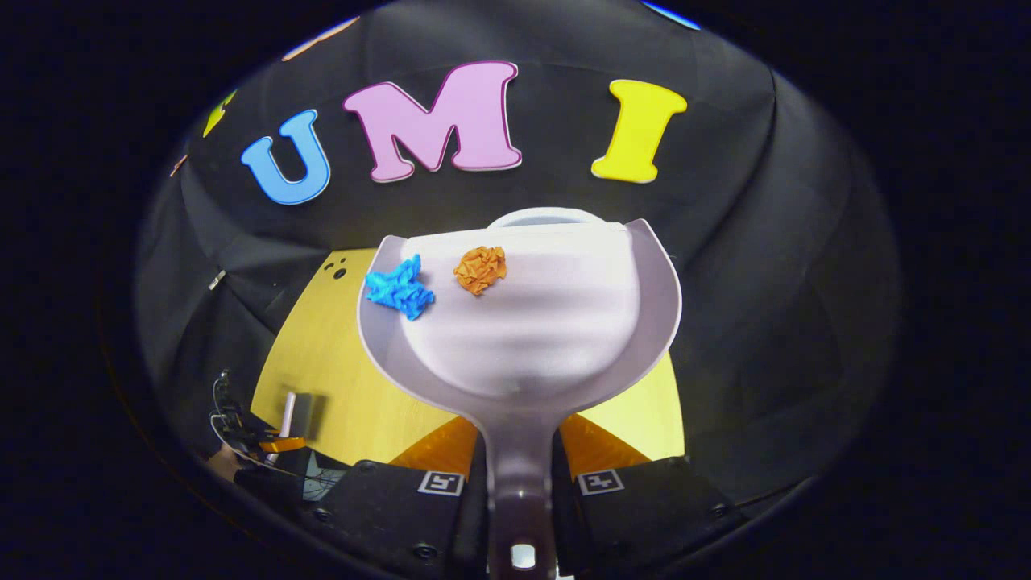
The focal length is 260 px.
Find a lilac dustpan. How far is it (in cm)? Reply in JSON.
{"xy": [532, 337], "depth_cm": 16.4}
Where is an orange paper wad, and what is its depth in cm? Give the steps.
Location: (481, 269)
Opposite edges: (459, 284), (504, 250)
Apparent size = √((504 − 459)² + (284 − 250)²) = 56 px
True size ≈ 4.2 cm
Depth = focal length × true size / apparent size = 260 × 4.2 / 56 = 19.5 cm
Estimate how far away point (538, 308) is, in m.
0.172
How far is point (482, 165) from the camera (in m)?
0.463
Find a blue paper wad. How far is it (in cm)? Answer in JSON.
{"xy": [399, 288], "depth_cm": 16.9}
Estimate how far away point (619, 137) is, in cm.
37.8
